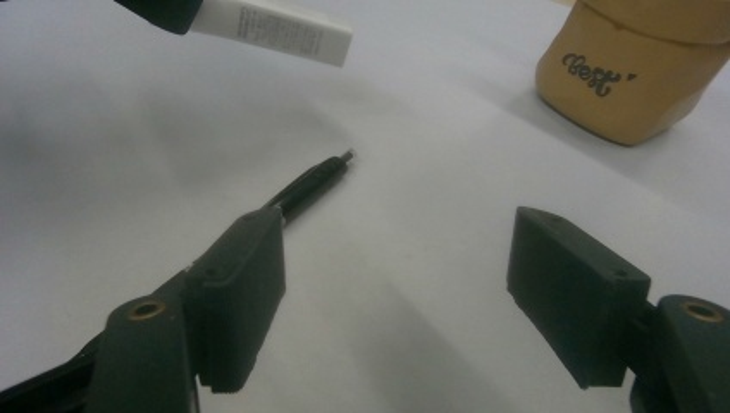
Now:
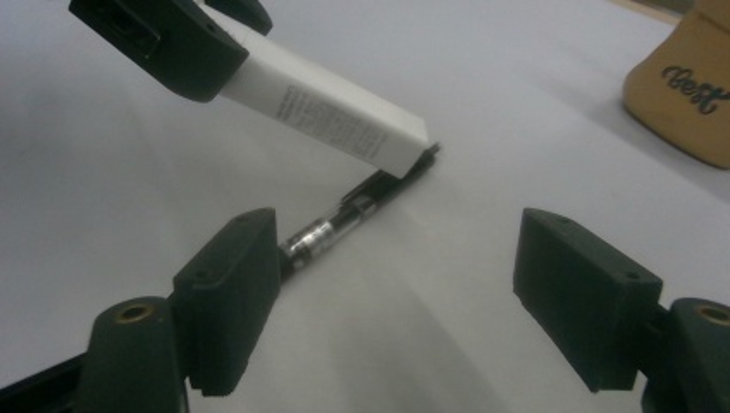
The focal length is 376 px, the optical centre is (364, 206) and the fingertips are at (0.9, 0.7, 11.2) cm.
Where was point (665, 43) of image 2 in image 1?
[562, 32]
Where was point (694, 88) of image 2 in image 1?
[589, 73]
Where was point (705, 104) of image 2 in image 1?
[600, 87]
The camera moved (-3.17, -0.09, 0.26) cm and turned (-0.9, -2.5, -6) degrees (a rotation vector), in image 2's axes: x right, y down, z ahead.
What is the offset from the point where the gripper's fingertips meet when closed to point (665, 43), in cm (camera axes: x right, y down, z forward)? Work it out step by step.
Match in image 1: (562, 32)
Lens distortion: small
With the camera's turn undone = (562, 32) rotated by (0.9, 2.5, 6) degrees = (603, 44)
Shift in x = 603 - 665 = -62 px
Pixels from centre = 603 - 364 = 239 px
Depth = (focal length * move right - pixels from centre * move ahead) / shift = (376 * (-3.17) - 239 * 0.26) / (-62) = (-1191.92 - 62.14) / (-62) = -1254.06 / (-62) = 20.2 cm
Right of the camera ~ 16.4 cm
Down from the camera ~ -8.8 cm
From the fingertips = (right, down, depth) - fingertips = (16.4, -8.8, 20.2) - (0.9, 0.7, 11.2) = (15.5, -9.5, 9.0) cm
Would the fingertips close on that exact spot? no
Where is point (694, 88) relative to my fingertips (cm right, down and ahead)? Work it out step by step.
Match in image 1: (589, 73)
Lens distortion: small
With the camera's turn undone = (589, 73) rotated by (0.9, 2.5, 6) degrees = (627, 88)
Shift in x = 627 - 694 = -67 px
Pixels from centre = 627 - 364 = 263 px
Depth = (focal length * move right - pixels from centre * move ahead) / shift = (376 * (-3.17) - 263 * 0.26) / (-67) = (-1191.92 - 68.38) / (-67) = -1260.3 / (-67) = 18.8 cm
Right of the camera ~ 16.7 cm
Down from the camera ~ -6.0 cm
From the fingertips = (right, down, depth) - fingertips = (16.7, -6.0, 18.8) - (0.9, 0.7, 11.2) = (15.8, -6.7, 7.6) cm
Would the fingertips close on that exact spot? no
